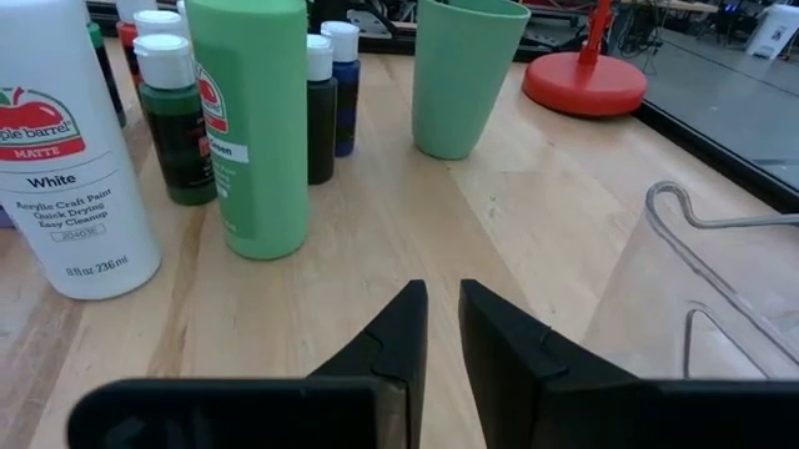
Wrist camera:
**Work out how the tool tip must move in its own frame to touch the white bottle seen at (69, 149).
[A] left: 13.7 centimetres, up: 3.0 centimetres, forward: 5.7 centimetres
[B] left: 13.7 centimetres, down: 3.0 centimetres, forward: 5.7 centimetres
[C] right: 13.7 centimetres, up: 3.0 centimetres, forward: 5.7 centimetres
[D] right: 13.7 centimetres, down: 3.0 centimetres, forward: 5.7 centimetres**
[A]

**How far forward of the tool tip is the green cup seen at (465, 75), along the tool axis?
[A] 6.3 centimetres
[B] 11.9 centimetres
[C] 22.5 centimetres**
[C]

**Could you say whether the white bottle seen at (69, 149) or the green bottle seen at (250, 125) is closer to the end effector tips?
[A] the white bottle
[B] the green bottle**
[B]

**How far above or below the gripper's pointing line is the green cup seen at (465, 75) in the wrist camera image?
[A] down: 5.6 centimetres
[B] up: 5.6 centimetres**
[B]

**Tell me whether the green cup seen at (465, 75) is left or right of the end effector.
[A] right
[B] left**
[A]

